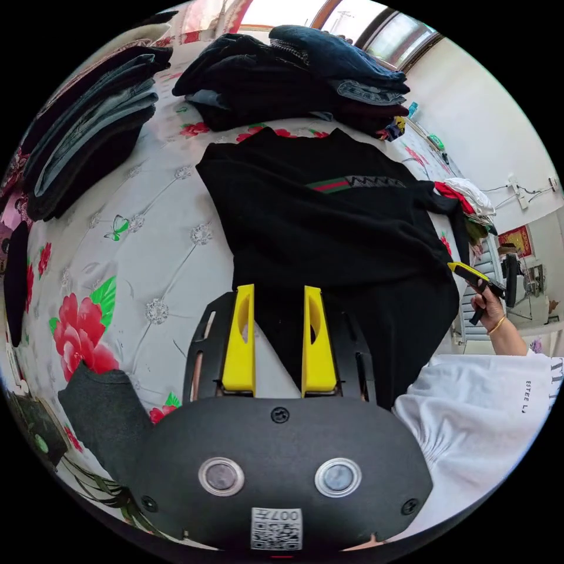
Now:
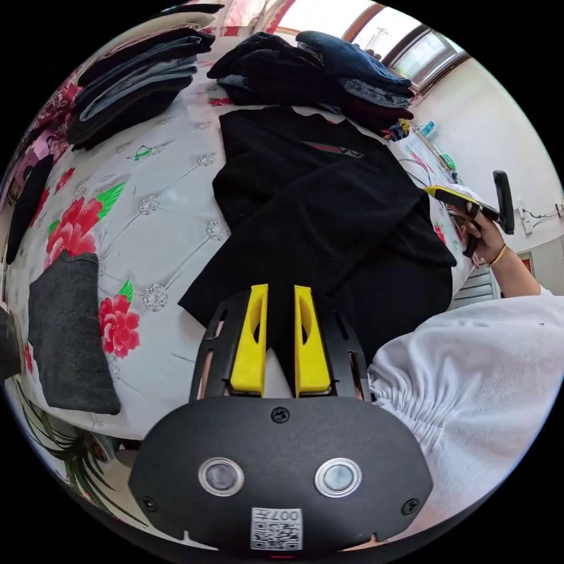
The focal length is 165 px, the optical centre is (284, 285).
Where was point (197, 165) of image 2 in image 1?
[194, 244]
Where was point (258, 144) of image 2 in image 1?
[262, 205]
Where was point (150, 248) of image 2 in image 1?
[180, 362]
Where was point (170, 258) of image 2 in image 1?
hidden
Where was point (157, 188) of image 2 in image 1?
[158, 286]
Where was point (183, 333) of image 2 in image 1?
hidden
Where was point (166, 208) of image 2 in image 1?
[179, 313]
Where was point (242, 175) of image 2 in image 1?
[255, 264]
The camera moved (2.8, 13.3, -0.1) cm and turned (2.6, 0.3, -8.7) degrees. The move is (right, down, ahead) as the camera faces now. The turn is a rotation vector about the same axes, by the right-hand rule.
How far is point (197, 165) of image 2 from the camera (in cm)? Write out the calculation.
In image 1: (194, 244)
Lens distortion: too large to triangulate
Depth by eye ≈ 20.8 cm
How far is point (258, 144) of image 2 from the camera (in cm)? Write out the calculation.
In image 1: (262, 205)
Lens distortion: too large to triangulate
Depth by eye ≈ 21.5 cm
